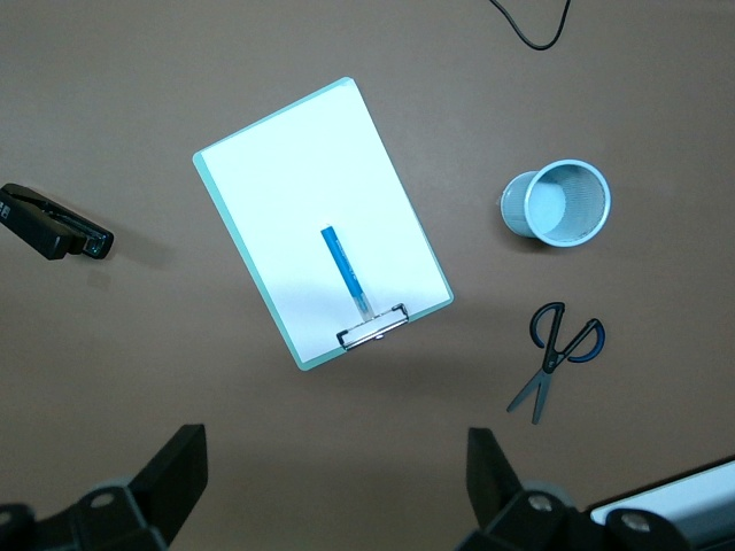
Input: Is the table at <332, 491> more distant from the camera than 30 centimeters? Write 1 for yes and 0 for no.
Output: 1
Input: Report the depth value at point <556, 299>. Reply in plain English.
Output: Point <556, 299> sits 56.8 centimeters from the camera.
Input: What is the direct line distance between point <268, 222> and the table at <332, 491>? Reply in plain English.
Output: The real-world distance between point <268, 222> and the table at <332, 491> is approximately 37.3 centimeters.
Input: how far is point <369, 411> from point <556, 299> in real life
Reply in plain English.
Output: Straight-line distance, point <556, 299> to point <369, 411>: 28.4 centimeters.
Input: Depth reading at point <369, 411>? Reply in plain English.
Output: Seen from the camera, point <369, 411> lies at a depth of 59.0 centimeters.
